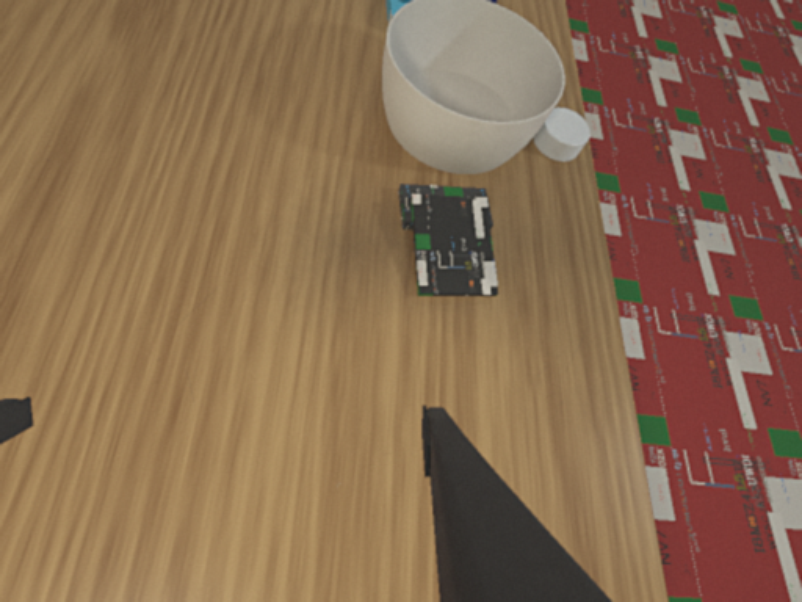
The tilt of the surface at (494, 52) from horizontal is 80 degrees.
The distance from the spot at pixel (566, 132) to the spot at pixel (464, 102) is 107 millimetres.
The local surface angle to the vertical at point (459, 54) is 15 degrees.
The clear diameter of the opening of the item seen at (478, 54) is 158 millimetres.
